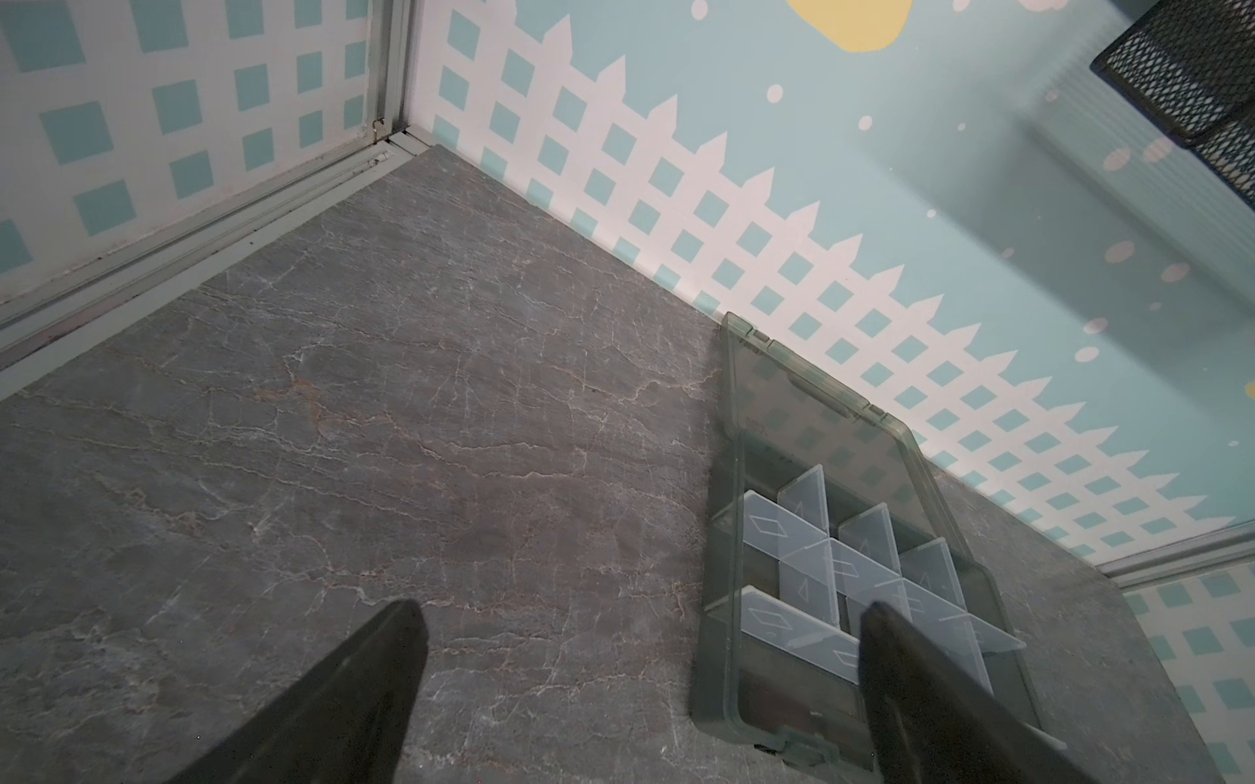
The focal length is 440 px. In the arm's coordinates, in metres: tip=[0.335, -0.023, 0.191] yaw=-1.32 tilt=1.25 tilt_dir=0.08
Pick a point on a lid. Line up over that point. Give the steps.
Lid: at (786, 401)
Where the gripper would land: (455, 731)
Gap right in the picture ≈ 0.292 m
Gap up in the picture ≈ 0.298 m
Picture right, in the arm's axes = (cos(yaw), sin(yaw)) = (cos(-1.32), sin(-1.32)) = (0.248, -0.969)
Picture up, in the arm's axes = (-sin(yaw), cos(yaw)) = (0.969, 0.248)
Move = gap right × picture right + gap up × picture up = 0.292 × (0.248, -0.969) + 0.298 × (0.969, 0.248) = (0.361, -0.209) m
Target = tip + move = (0.335, -0.023) + (0.361, -0.209) = (0.696, -0.232) m
Distance to move = √(0.361² + (-0.209)²) = 0.417 m
Already lined up (within 0.02 m)? 0.417 ≥ 0.02, so no
